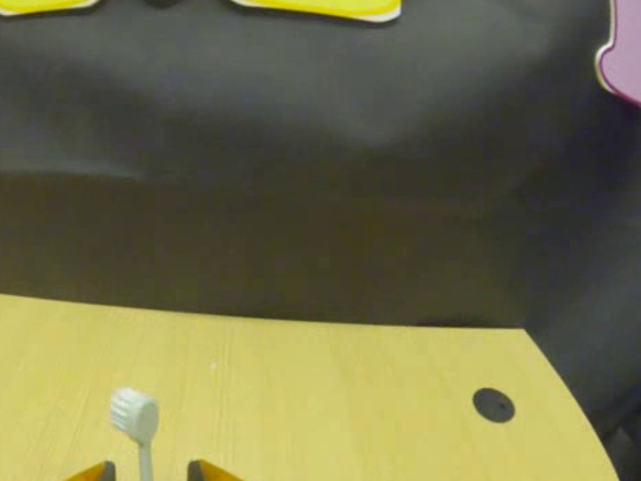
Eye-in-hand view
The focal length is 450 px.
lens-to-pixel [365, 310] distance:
19.0 inches.
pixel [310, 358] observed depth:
15.2 inches.
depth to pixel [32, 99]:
12.8 inches.
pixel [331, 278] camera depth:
17.9 inches.
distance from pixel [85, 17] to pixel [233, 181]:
8.3 inches.
